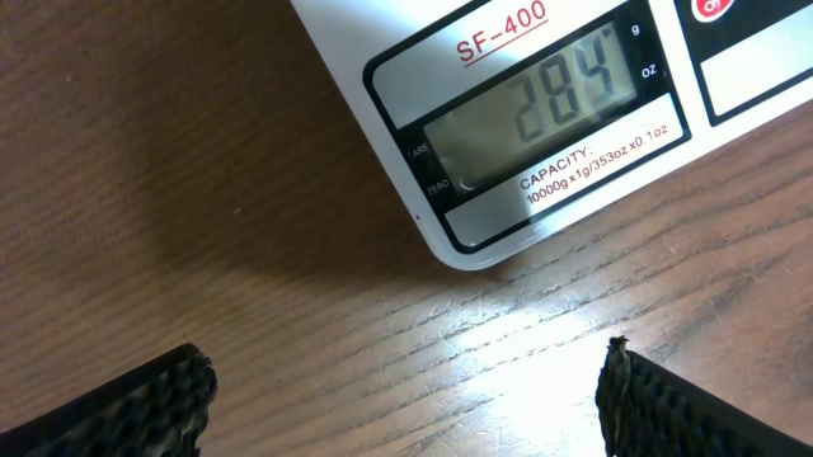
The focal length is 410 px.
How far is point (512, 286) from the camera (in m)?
0.132
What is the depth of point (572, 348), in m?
0.136
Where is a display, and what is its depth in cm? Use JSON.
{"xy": [551, 100], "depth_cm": 10.2}
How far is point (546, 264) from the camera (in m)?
0.131
